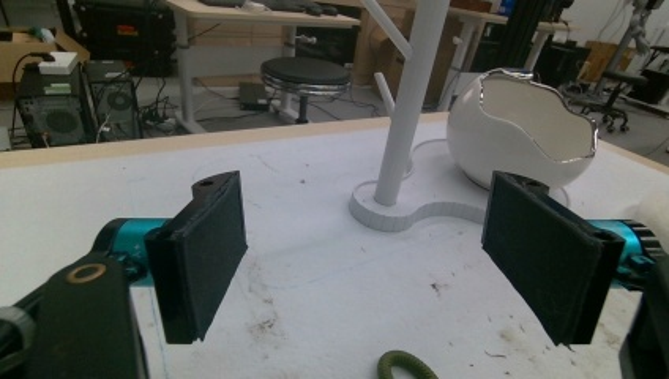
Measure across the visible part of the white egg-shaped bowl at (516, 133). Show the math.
True size ≈ 14.3 cm
Edges: (447, 128), (595, 128)
Apparent size = 595 - 447 = 148 px
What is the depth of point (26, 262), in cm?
20.2
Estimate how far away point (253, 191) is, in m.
0.303
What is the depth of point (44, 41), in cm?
175.8
